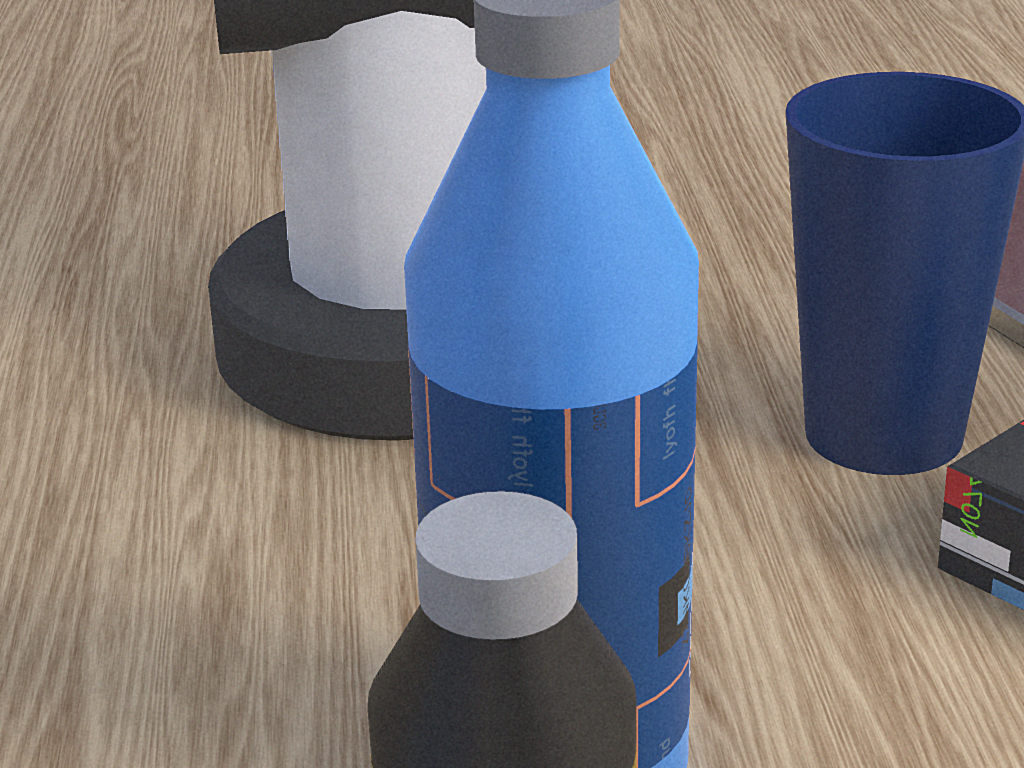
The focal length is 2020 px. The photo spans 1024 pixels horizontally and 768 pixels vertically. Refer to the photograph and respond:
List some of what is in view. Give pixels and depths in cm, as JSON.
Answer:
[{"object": "bottle", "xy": [567, 337], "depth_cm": 41.8}]

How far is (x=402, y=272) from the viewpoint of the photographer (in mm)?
648

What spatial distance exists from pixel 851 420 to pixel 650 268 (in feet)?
0.69

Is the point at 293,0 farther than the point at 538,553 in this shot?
Yes

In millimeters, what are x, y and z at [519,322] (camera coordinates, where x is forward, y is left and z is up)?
(417, -2, 13)

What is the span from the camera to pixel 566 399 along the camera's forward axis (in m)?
0.42

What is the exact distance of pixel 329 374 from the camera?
0.64 meters

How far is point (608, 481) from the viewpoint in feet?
1.43

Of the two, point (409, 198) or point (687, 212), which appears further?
point (687, 212)

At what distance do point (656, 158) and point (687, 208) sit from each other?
53 mm

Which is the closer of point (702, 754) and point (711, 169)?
point (702, 754)

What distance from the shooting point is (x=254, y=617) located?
56.6 cm

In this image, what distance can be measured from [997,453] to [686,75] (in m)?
0.41

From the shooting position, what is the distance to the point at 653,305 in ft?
1.39

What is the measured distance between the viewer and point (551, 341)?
418mm

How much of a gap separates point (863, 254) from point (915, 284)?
18mm

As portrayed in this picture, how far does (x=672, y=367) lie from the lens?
1.427 feet

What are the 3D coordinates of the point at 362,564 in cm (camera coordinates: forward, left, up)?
(58.8, 4.3, -5.2)
